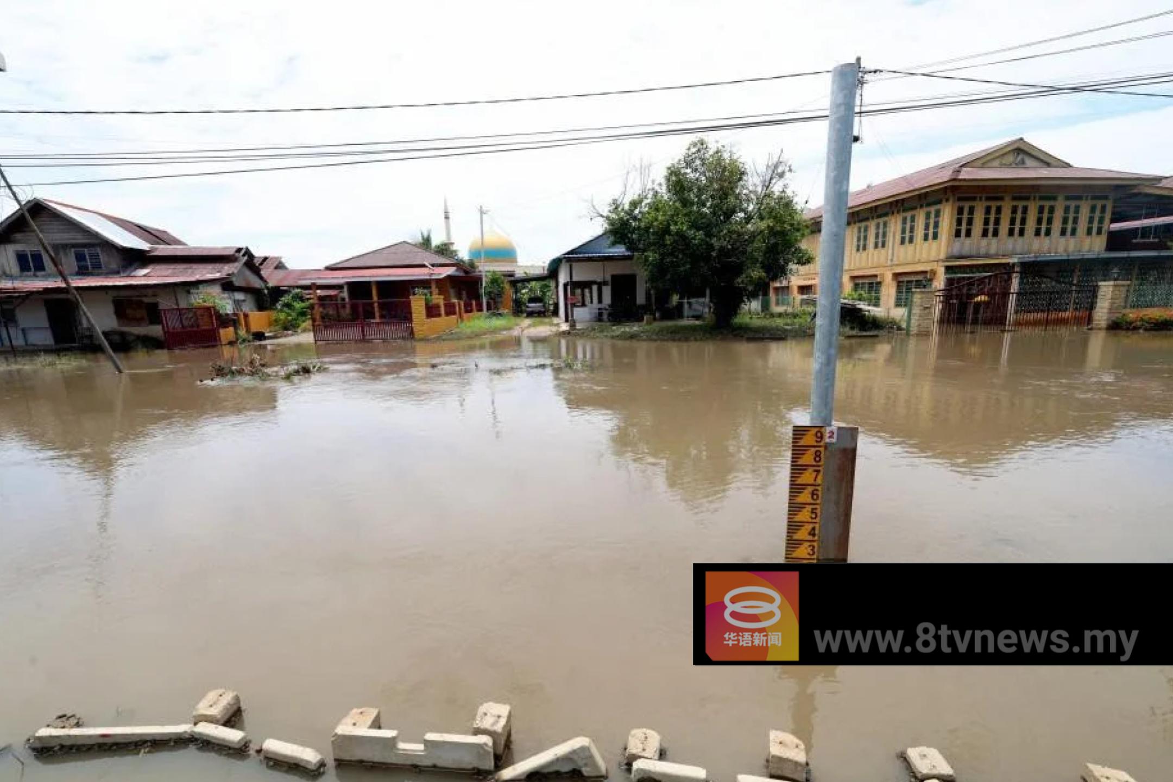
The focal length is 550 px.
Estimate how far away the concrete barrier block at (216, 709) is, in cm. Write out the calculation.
Opposite edges: (194, 708), (241, 708)
Real size ~ 24.3 cm
Size in pixels = 241 - 194 = 47 px
Distance = focal length * real size / size in pixels = 550 * 24.3 / 47 = 284.4 cm
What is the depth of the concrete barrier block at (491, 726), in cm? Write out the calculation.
Opposite edges: (496, 702), (497, 757)
Real size ~ 26.1 cm
Size in pixels = sqrt((497 - 496)**2 + (757 - 702)**2) = 55 px
Distance = focal length * real size / size in pixels = 550 * 26.1 / 55 = 261.0 cm
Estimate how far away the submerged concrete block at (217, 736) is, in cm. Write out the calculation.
Opposite edges: (191, 729), (250, 743)
Real size ~ 29.0 cm
Size in pixels = sqrt((250 - 191)**2 + (743 - 729)**2) = 61 px
Distance = focal length * real size / size in pixels = 550 * 29.0 / 61 = 261.5 cm
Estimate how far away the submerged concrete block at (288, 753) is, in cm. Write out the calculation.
Opposite edges: (259, 748), (326, 763)
Real size ~ 31.8 cm
Size in pixels = sqrt((326 - 259)**2 + (763 - 748)**2) = 69 px
Distance = focal length * real size / size in pixels = 550 * 31.8 / 69 = 253.5 cm
